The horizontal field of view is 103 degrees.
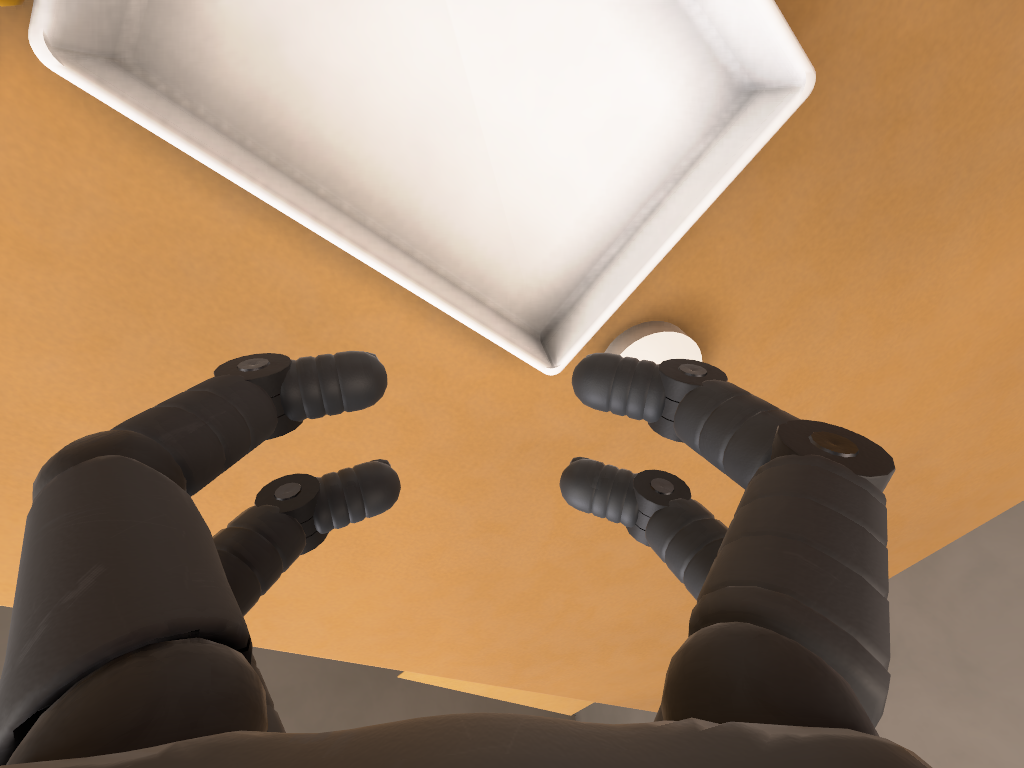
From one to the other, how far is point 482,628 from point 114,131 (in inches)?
25.97

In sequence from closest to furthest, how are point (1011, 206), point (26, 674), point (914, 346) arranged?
point (26, 674), point (1011, 206), point (914, 346)

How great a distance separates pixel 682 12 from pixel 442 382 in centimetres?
30.2

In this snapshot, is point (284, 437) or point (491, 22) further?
point (284, 437)

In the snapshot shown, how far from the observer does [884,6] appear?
0.872 ft

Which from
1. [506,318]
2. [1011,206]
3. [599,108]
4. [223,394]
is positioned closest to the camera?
[223,394]

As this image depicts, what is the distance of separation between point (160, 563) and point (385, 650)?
0.684m

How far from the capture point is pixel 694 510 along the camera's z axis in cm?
11.0

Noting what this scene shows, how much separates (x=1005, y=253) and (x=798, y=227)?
23.0 centimetres

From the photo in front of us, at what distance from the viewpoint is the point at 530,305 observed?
13.21 inches

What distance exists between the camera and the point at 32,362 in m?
0.307

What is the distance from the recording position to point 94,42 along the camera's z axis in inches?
7.97

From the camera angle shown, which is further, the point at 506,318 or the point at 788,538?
the point at 506,318

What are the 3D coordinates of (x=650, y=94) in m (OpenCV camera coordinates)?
(0.090, -0.188, 0.268)

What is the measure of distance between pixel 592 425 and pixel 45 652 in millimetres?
407

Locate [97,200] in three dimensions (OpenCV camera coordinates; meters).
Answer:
(-0.261, -0.116, 0.259)

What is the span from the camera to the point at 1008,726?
1.229m

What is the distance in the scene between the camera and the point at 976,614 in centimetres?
137.3

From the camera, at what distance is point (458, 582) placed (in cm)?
54.0

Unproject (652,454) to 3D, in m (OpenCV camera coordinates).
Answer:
(0.158, 0.079, 0.462)

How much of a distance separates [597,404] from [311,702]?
7.018 ft

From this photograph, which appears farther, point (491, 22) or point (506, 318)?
point (506, 318)

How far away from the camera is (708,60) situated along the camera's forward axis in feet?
0.861
